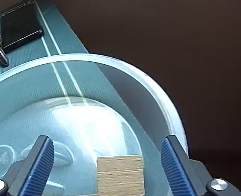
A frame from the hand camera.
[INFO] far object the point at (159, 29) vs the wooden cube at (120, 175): the point at (159, 29)
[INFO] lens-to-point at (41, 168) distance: 10 cm
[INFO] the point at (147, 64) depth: 57 cm
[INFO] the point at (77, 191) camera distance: 16 cm
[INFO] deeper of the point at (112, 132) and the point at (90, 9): the point at (90, 9)
